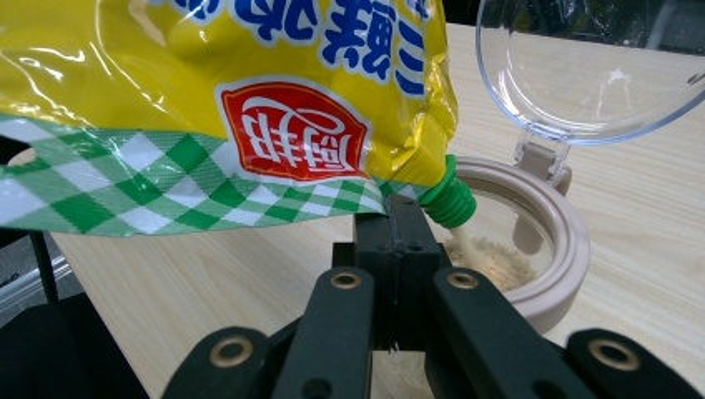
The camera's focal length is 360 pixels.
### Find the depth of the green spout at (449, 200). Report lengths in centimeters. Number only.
11.9

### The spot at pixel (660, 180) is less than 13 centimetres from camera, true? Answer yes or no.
no

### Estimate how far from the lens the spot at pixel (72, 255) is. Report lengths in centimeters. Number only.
26.7

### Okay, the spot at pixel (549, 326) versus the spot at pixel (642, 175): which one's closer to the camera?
spot at pixel (549, 326)

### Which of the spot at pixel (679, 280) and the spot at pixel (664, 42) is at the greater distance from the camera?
spot at pixel (679, 280)

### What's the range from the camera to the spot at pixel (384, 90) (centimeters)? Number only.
8.9

